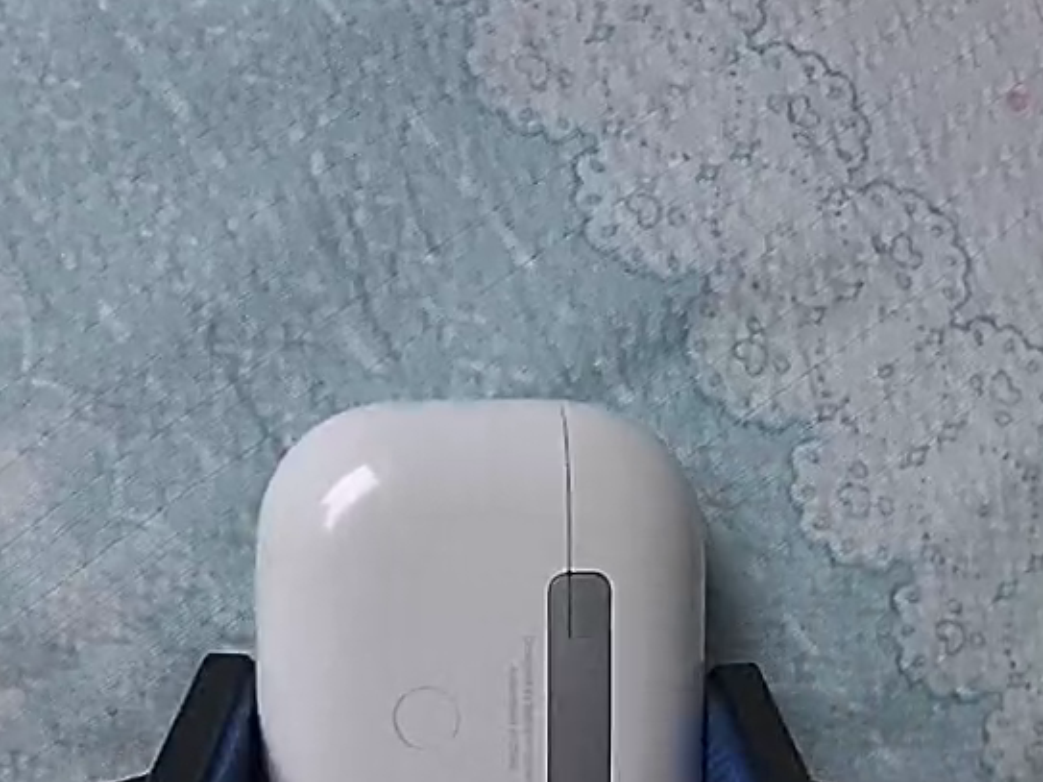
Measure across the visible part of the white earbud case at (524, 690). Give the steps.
True span ≈ 4.1 cm
Edge pixels: (258, 690), (700, 690)
Span in the image = 700 - 258 = 442 px
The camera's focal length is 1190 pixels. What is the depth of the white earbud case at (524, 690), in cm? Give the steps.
Distance from the camera = focal length · true span / span in the image = 1190 · 4.1 / 442 = 11.0 cm
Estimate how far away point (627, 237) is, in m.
0.135
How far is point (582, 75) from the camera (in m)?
0.137
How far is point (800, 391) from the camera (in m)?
0.136
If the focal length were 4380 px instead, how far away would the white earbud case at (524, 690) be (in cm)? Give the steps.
Distance from the camera = focal length · true span / span in the image = 4380 · 4.1 / 442 = 40.6 cm
